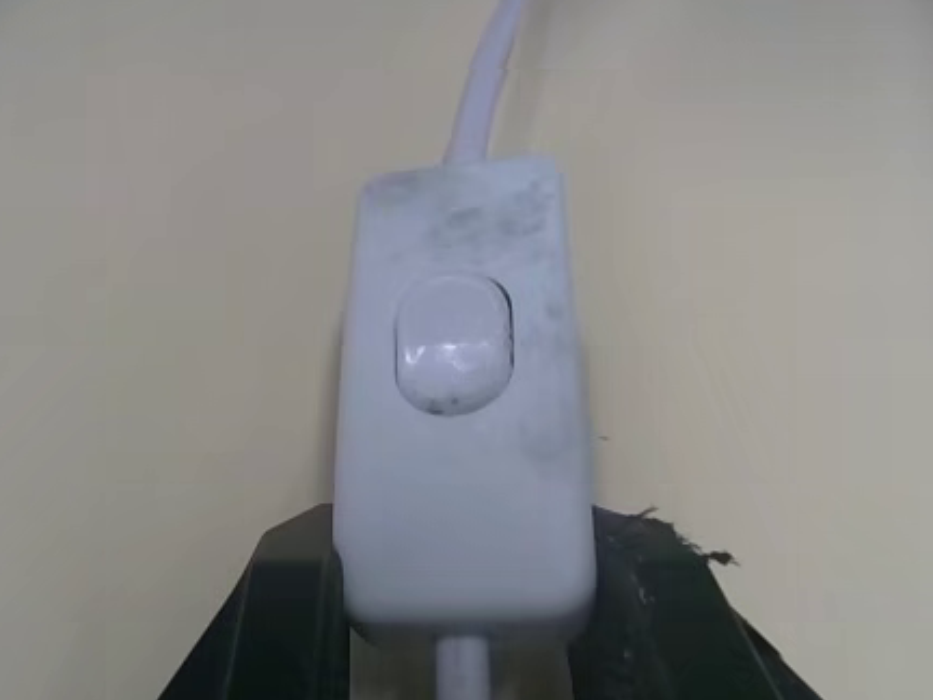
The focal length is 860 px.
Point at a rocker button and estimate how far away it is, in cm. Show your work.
Position in the image: (452, 346)
Edge pixels: (396, 345), (512, 345)
Apparent size = 512 - 396 = 116 px
True size ≈ 1.2 cm
Distance from the camera = focal length · true size / apparent size = 860 · 1.2 / 116 = 8.9 cm
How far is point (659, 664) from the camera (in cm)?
6.5
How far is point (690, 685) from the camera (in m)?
0.063
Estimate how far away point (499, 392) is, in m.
0.082
